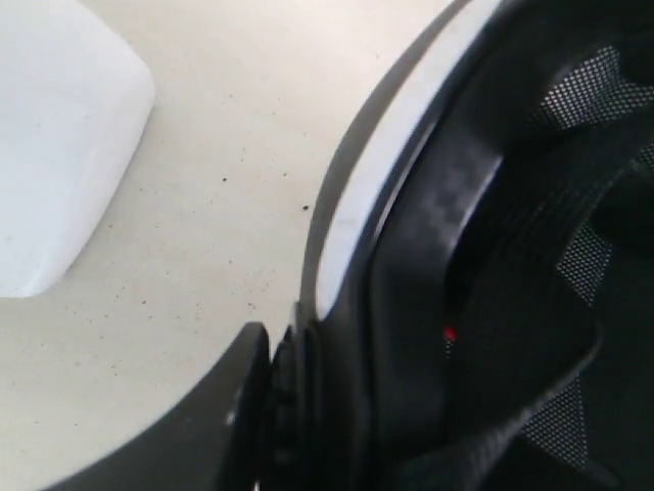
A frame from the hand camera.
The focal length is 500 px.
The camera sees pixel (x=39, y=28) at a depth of 20 cm.
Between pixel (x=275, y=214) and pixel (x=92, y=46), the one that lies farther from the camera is pixel (x=275, y=214).
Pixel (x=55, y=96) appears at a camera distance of 20 cm.
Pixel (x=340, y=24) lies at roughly 29 cm from the camera.
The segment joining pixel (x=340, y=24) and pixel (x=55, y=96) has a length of 16 cm.
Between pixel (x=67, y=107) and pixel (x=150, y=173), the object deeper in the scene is pixel (x=150, y=173).
